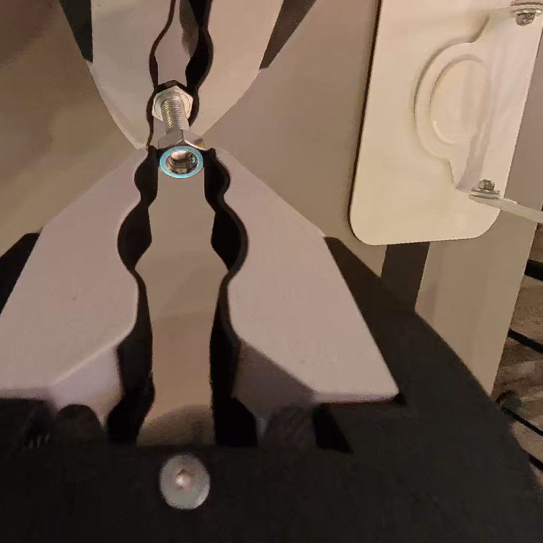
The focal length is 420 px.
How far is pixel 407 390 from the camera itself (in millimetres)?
74

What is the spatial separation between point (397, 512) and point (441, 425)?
0.058 ft

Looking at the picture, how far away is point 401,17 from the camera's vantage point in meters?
0.29

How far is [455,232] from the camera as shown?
1.310 ft

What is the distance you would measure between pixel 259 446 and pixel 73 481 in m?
0.02

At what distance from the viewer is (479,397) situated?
0.08 metres

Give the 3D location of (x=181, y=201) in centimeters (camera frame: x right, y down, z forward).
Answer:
(-5.9, -4.6, 25.5)

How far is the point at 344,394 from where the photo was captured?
72mm

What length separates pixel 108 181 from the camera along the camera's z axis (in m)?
0.10

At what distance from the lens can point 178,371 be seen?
11.96 inches

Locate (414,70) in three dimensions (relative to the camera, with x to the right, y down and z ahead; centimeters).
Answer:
(10.0, -15.0, 31.0)

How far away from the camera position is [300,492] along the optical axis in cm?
5.6

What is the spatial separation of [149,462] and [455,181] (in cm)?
36.6

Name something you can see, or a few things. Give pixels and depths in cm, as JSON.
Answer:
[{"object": "bolt", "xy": [172, 113], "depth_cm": 14.9}]
